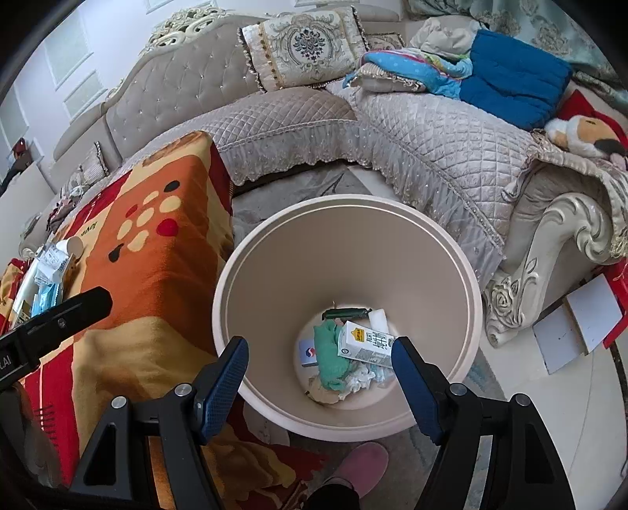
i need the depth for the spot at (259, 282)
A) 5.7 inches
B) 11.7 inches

B)

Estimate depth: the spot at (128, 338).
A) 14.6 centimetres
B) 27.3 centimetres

A)

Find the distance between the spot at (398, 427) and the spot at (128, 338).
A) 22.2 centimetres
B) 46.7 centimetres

A)

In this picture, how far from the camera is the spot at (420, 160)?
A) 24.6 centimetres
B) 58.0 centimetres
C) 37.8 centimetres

B)

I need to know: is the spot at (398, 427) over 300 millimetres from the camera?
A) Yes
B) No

B)

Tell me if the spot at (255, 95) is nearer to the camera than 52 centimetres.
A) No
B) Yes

A)

